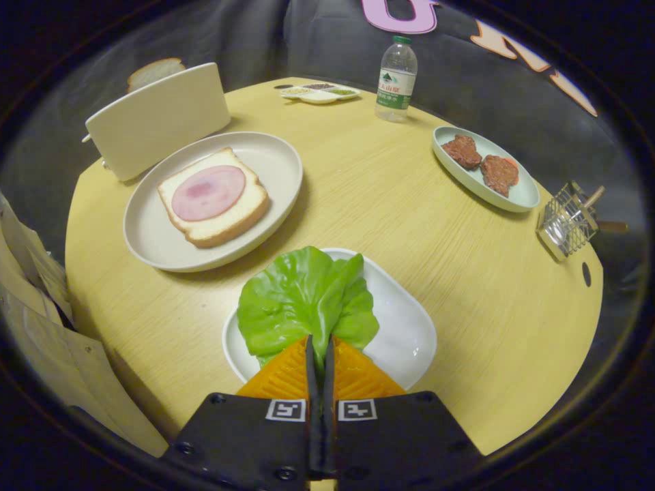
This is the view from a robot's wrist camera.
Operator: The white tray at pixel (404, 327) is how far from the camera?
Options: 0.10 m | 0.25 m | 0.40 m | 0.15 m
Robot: 0.15 m
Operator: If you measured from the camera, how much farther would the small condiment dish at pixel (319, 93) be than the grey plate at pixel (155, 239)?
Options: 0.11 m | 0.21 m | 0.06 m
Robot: 0.21 m
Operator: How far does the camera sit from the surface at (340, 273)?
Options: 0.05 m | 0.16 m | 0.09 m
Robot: 0.16 m
